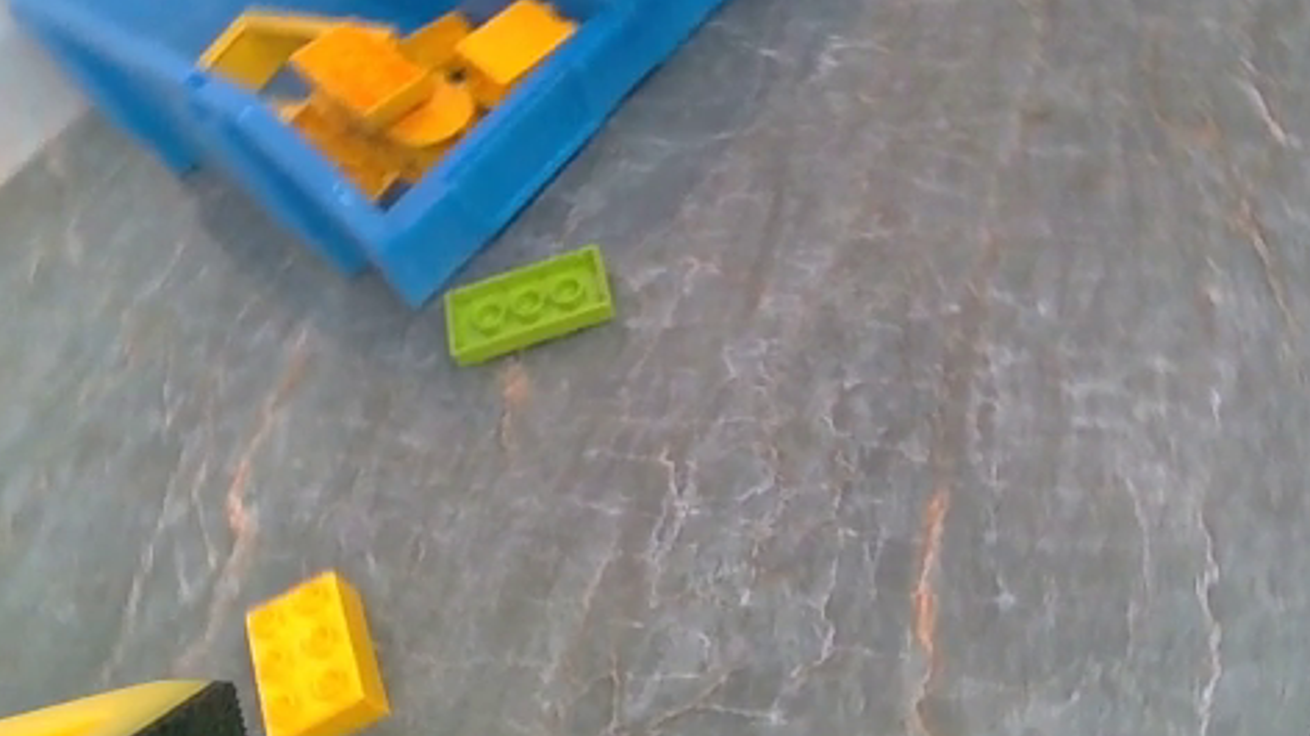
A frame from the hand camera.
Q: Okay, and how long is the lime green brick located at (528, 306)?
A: 6.5 centimetres
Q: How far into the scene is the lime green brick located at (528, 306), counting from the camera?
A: 43.0 centimetres
